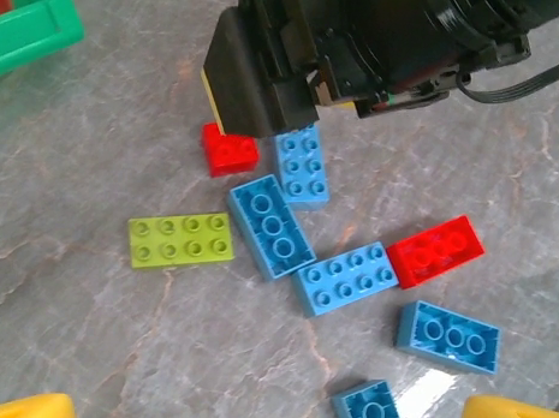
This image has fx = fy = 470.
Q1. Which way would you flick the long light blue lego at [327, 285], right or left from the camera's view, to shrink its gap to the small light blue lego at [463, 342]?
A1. right

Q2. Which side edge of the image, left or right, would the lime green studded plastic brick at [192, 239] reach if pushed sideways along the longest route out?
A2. right

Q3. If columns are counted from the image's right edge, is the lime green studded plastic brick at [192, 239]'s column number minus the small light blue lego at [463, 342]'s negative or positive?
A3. positive

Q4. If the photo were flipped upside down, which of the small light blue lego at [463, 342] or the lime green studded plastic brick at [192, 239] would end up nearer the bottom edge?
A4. the lime green studded plastic brick

